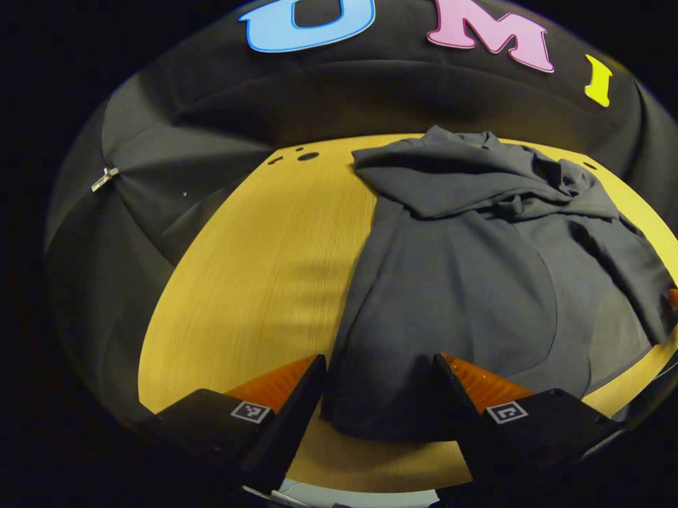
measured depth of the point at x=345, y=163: 16.8 inches.
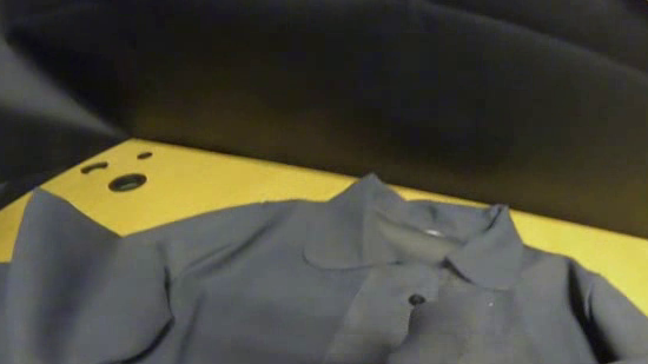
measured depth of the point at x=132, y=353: 8.0 inches.
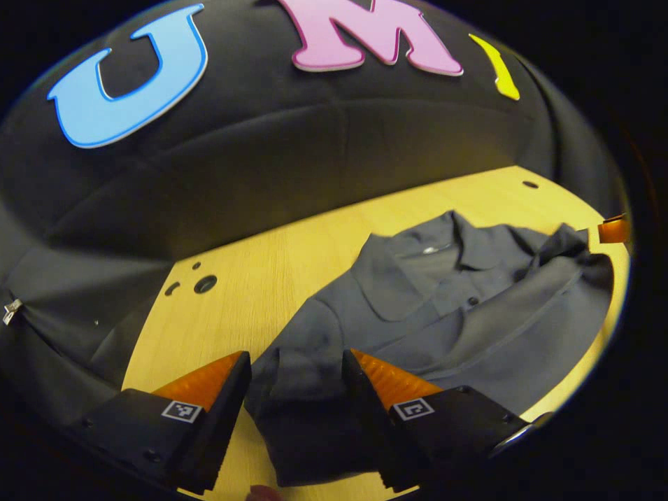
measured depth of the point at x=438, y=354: 7.5 inches.
